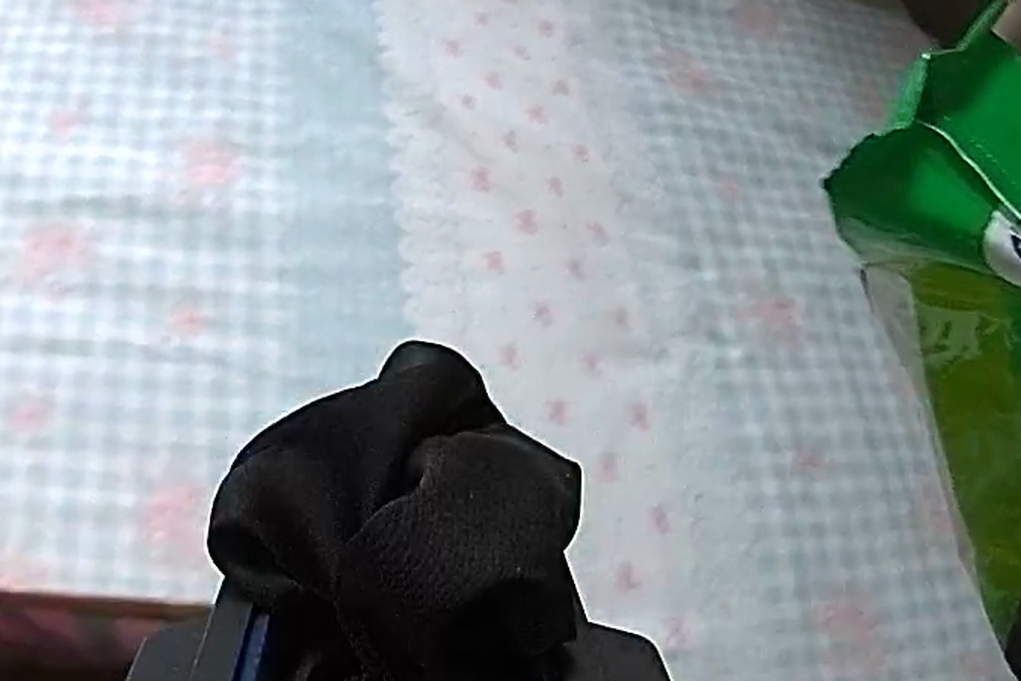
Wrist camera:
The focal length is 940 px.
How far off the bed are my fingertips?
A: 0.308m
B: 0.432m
A
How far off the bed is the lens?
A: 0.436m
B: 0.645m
A
